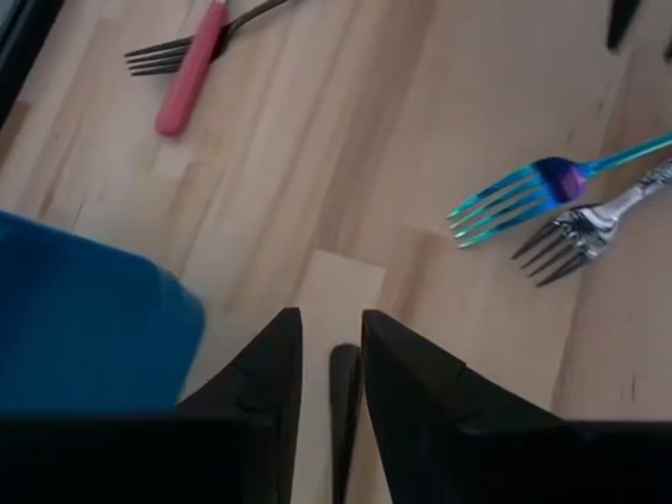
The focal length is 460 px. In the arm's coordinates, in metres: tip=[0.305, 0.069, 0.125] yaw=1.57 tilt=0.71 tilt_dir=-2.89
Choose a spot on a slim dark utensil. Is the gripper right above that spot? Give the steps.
Slim dark utensil: pixel (343, 399)
Spot straight below the gripper: (376, 375)
Offset right in the picture: about -0.017 m
Offset up in the picture: about -0.012 m
Picture right, in the arm's axes = (cos(yaw), sin(yaw)) = (cos(1.57), sin(1.57)) = (0.001, 1.000)
Picture up, in the arm's axes = (-sin(yaw), cos(yaw)) = (-1.000, 0.001)
Move = offset right * picture right + offset up * picture up = -0.017 * (0.001, 1.000) + (-0.012) * (-1.000, 0.001) = (0.012, -0.017) m
New position = tip + move = (0.305, 0.069) + (0.012, -0.017) = (0.317, 0.052) m
Distance to move = sqrt(0.012^2 + (-0.017)^2) = 0.021 m
Lined up (within 0.02 m)? 0.021 >= 0.02, so no
